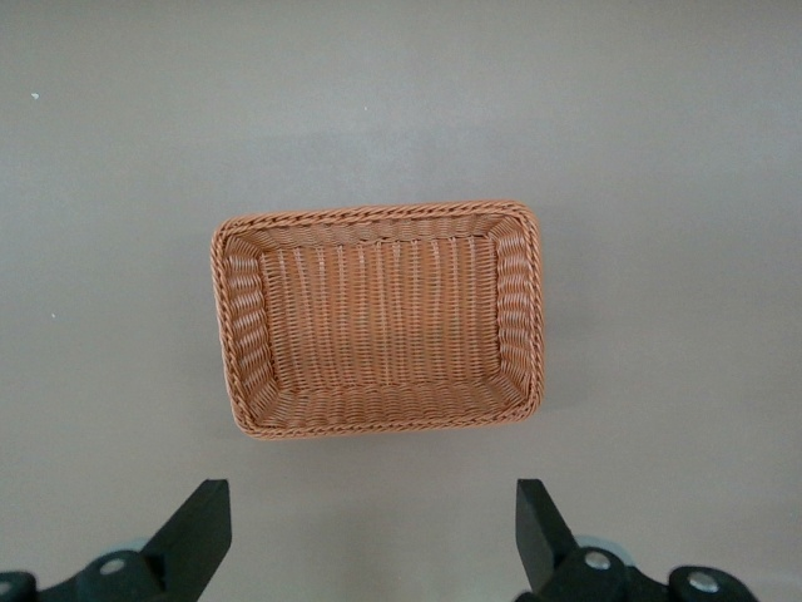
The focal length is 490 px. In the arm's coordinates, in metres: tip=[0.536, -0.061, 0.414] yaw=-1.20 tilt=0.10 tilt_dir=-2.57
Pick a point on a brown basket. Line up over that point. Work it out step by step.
Brown basket: at (371, 319)
Spot straight below the gripper: (388, 294)
Error right in the image ≈ -0.021 m
Error up in the image ≈ -0.028 m
Image right, in the arm's axes = (cos(yaw), sin(yaw)) = (cos(-1.20), sin(-1.20)) = (0.362, -0.932)
Image up, in the arm's axes = (-sin(yaw), cos(yaw)) = (0.932, 0.362)
Move = error right · image right + error up · image up = -0.021 · (0.362, -0.932) + (-0.028) · (0.932, 0.362) = (-0.034, 0.009) m
Target = tip + move = (0.536, -0.061) + (-0.034, 0.009) = (0.502, -0.052) m
Distance to move = √((-0.034)² + 0.009²) = 0.035 m
Lined up already (within 0.02 m)? 0.035 ≥ 0.02, so no
